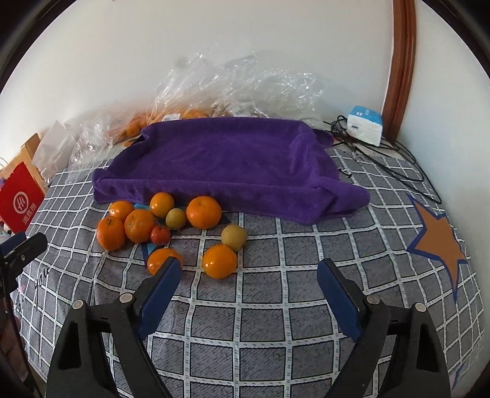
From the purple towel near (273,167) to the fruit near (220,260) it is 6.6 in.
Out of the purple towel and the fruit near (220,260), closest to the camera is the fruit.
The width across the fruit near (220,260) works out to 1.2 in.
